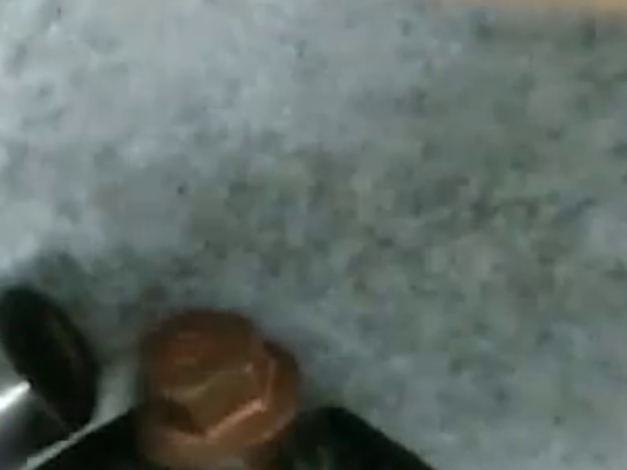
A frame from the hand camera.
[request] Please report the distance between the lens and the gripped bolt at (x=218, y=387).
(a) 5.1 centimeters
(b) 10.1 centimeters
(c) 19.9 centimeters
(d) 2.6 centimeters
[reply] (b) 10.1 centimeters
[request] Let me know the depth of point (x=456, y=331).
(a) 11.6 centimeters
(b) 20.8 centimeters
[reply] (a) 11.6 centimeters
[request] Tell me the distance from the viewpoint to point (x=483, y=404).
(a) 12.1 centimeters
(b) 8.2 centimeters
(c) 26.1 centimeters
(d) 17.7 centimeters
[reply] (a) 12.1 centimeters
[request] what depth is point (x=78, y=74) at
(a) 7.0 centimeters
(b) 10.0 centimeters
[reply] (b) 10.0 centimeters
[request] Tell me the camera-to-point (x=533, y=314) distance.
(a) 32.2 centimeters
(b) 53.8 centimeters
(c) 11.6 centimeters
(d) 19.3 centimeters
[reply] (c) 11.6 centimeters
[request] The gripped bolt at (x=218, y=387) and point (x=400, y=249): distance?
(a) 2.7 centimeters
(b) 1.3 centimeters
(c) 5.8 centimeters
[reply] (a) 2.7 centimeters
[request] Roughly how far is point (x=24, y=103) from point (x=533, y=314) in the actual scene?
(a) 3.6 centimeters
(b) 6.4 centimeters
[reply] (b) 6.4 centimeters
